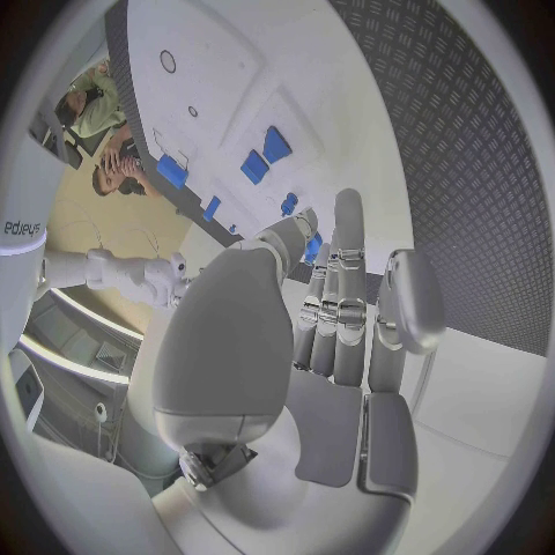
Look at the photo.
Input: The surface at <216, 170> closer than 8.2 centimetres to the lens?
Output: no
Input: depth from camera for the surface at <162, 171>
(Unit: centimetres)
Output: Its depth is about 22.5 centimetres.
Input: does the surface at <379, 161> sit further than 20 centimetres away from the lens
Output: no
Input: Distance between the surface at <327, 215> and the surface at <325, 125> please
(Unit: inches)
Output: Roughly 3.5 inches.
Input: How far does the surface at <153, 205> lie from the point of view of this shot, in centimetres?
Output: That's 177.5 centimetres.
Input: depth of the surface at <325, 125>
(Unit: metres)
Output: Depth: 0.088 metres.
